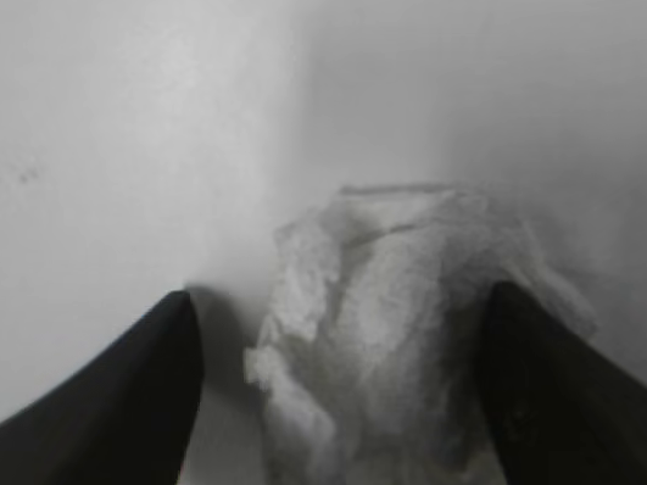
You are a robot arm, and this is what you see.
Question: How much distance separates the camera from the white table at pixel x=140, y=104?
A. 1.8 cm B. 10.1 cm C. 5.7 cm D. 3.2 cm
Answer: B. 10.1 cm

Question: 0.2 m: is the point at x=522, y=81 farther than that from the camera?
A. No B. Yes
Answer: A. No

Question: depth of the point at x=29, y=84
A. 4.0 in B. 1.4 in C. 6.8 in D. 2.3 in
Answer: A. 4.0 in

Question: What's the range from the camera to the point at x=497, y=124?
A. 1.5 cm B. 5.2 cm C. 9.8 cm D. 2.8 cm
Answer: C. 9.8 cm

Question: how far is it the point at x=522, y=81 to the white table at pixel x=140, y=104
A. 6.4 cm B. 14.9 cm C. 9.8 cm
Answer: A. 6.4 cm

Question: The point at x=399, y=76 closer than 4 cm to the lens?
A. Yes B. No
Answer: B. No

